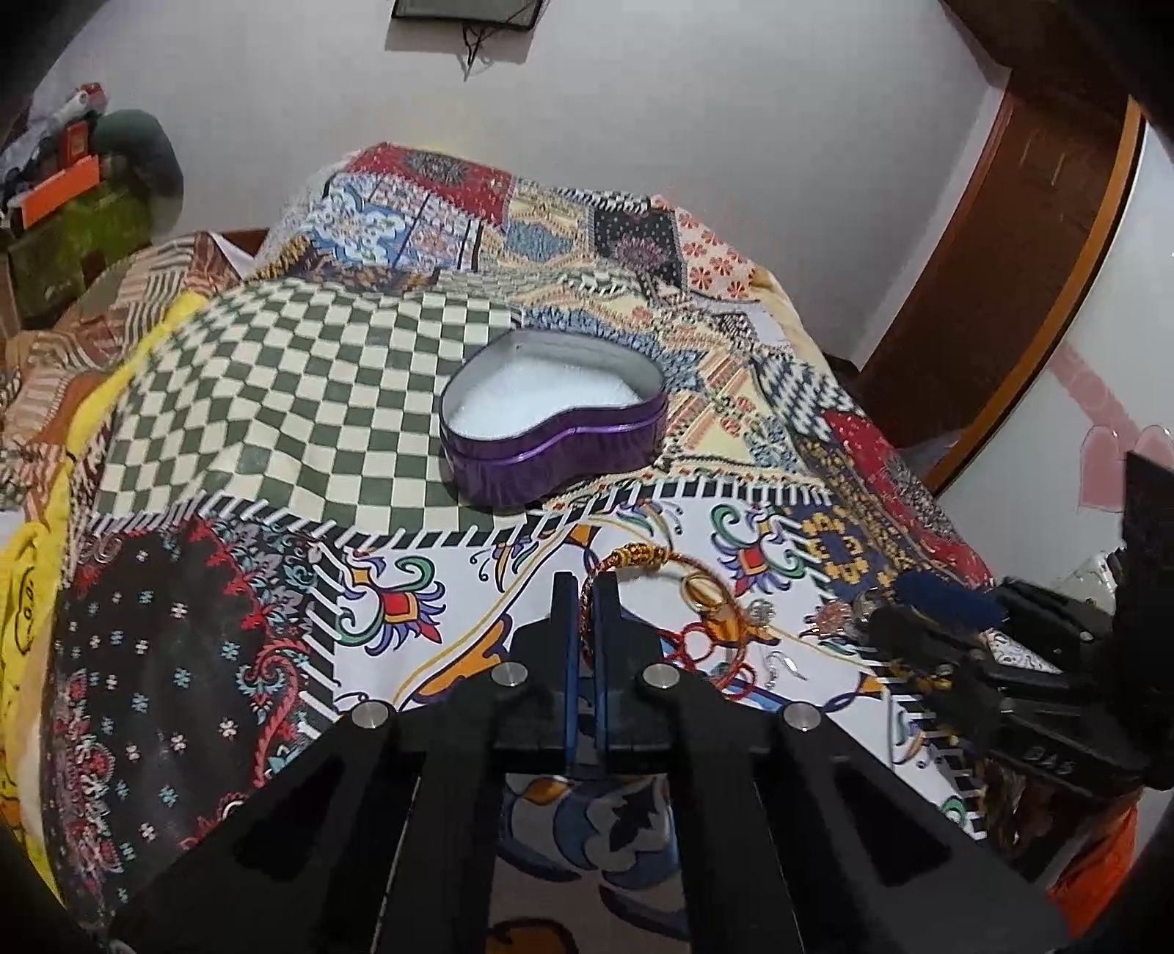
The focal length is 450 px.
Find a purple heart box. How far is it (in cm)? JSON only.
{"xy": [515, 468], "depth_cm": 17.4}
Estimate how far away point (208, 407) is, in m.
0.157
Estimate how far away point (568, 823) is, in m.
0.082
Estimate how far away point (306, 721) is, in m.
0.099
